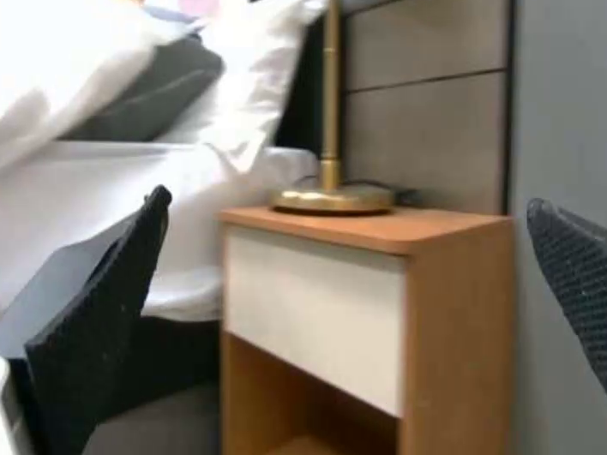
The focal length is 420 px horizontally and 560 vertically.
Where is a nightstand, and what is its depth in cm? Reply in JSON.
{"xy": [369, 332], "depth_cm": 48.8}
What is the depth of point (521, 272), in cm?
65.5
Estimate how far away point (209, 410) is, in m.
0.803
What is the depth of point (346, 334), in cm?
51.0
